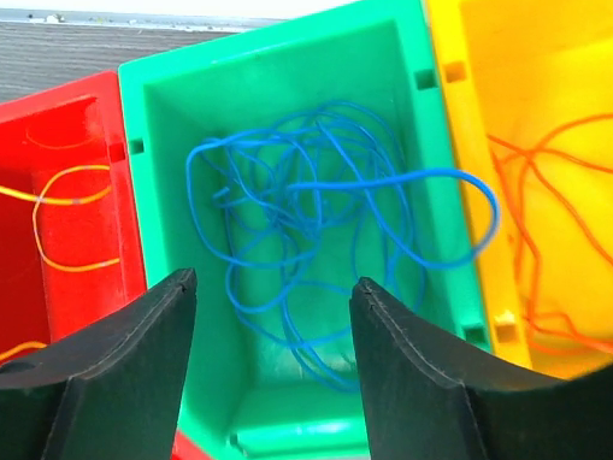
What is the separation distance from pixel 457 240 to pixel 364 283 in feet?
0.145

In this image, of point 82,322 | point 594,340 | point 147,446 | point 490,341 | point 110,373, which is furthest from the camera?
point 82,322

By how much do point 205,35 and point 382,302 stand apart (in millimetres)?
214

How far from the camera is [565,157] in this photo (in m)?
0.224

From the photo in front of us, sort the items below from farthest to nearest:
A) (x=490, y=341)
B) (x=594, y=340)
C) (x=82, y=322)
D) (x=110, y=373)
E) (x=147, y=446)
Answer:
(x=82, y=322), (x=594, y=340), (x=490, y=341), (x=147, y=446), (x=110, y=373)

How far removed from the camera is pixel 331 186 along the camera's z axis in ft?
0.745

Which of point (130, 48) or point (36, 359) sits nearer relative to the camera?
point (36, 359)

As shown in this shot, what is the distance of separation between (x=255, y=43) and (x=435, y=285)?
11.8 centimetres

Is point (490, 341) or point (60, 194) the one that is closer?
point (490, 341)

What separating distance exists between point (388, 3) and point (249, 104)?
7.5 centimetres

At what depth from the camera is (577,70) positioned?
22.5 cm

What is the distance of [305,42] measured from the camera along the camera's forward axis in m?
0.175

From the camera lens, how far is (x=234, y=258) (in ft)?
0.815

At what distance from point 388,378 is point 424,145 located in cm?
9.2

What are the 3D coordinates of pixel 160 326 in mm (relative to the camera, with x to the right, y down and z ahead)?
(-33, 22, 105)

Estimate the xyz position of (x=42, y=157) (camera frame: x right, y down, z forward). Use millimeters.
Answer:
(-141, -39, 243)

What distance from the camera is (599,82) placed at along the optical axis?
0.732 ft

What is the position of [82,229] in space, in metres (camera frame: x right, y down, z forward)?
(-0.131, 0.000, 0.267)

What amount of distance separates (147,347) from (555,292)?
19.6 centimetres

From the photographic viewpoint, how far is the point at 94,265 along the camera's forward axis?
265 millimetres

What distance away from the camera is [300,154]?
246 millimetres

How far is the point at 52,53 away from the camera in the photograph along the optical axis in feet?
0.933
